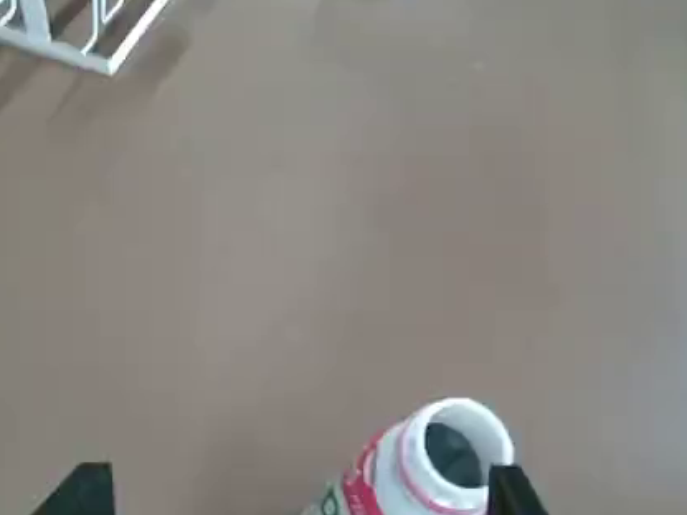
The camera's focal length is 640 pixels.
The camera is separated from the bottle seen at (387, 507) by 239 mm.
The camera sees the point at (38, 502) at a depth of 359 mm.
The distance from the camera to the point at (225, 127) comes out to 559 mm.
